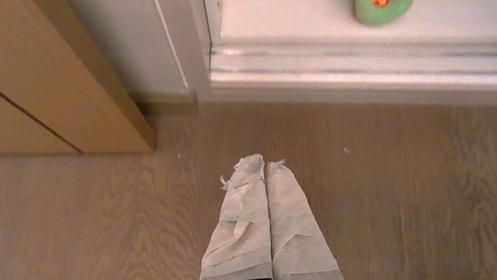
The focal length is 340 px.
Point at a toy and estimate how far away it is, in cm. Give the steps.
Pixel: (386, 9)
Endpoints: (355, 9), (408, 9)
Apparent size = 408 - 355 = 53 px
Real size ~ 9.8 cm
Distance = focal length * real size / apparent size = 340 * 9.8 / 53 = 62.9 cm
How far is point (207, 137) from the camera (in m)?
0.701
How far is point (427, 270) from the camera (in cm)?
61.0
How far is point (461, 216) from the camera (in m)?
0.631
